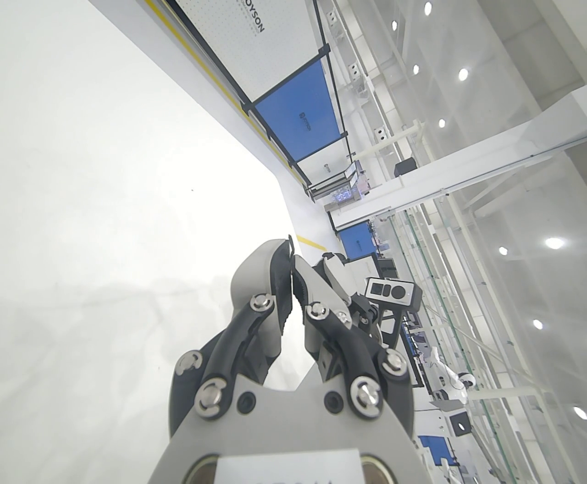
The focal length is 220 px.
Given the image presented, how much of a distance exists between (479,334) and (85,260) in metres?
6.038

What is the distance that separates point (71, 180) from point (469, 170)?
13.517 feet

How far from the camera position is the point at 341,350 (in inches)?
3.00

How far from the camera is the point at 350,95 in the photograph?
4725mm

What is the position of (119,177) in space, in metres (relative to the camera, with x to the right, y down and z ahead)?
(-0.180, -0.083, 0.215)

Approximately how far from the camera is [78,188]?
0.585 ft

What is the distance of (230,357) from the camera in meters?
0.074

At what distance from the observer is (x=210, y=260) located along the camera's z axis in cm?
30.1

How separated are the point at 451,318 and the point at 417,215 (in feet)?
7.857

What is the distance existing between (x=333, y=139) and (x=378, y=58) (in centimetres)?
384.4

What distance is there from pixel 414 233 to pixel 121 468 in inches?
217.43

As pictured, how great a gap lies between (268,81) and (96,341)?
231.9cm

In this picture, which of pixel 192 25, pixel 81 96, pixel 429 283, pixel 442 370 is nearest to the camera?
pixel 81 96

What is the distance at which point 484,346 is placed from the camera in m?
4.113

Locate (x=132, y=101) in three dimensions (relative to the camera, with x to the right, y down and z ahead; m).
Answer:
(-0.200, -0.194, 0.257)

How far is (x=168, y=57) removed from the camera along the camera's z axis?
121.1 centimetres

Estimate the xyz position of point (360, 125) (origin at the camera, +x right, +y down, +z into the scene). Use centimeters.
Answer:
(160.5, -297.9, 470.8)

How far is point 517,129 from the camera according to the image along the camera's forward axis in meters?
2.565

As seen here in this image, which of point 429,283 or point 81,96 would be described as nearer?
point 81,96

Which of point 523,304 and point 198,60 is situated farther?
point 523,304

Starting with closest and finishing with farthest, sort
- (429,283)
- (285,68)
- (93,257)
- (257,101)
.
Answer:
(93,257), (285,68), (257,101), (429,283)

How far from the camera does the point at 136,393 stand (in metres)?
0.171

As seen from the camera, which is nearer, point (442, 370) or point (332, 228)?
point (442, 370)
